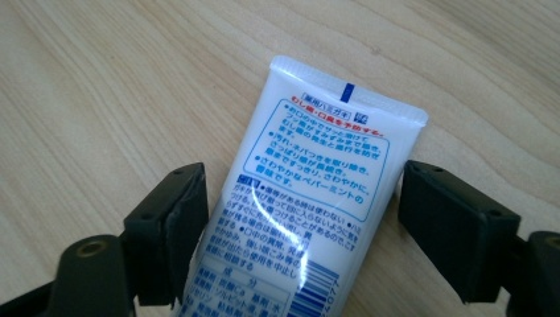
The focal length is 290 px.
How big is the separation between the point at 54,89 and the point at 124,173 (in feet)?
0.166

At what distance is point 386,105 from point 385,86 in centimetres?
1.3

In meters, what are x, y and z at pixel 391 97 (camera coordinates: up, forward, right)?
(0.024, 0.115, 0.045)

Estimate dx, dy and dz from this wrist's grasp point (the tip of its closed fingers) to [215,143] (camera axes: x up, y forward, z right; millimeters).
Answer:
(12, 1, -34)

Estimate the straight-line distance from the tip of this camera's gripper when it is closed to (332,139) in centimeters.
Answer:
1.9

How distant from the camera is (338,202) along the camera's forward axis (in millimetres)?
96

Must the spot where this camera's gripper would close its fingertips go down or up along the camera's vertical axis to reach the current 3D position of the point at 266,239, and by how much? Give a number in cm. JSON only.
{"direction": "down", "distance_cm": 2.0}

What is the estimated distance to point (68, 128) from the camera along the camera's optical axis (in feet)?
0.383

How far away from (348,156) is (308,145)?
14 mm

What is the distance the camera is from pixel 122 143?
0.115 m

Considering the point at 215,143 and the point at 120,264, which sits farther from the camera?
the point at 215,143

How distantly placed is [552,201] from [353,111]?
0.260 feet

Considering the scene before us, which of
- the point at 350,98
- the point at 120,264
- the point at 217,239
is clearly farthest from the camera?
the point at 350,98

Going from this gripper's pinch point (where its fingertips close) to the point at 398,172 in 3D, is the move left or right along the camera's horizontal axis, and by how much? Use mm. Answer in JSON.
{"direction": "right", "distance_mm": 31}

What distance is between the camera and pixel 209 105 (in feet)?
0.383

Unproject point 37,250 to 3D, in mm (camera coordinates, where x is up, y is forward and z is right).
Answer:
(-35, 107, -91)

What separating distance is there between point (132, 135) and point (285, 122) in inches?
2.45

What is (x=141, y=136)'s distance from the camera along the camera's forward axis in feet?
0.377

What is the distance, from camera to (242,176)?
100 millimetres

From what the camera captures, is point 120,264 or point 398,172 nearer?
point 120,264

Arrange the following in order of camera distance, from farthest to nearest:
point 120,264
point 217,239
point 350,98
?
point 350,98 > point 217,239 > point 120,264

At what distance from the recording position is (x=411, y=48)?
0.119 metres

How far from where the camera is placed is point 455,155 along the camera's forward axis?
0.356ft

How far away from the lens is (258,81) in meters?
0.118

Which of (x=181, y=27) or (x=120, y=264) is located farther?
(x=181, y=27)

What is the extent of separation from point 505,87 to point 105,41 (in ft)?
0.553

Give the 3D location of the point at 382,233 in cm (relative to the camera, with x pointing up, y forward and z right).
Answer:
(-2.7, 10.4, 3.7)
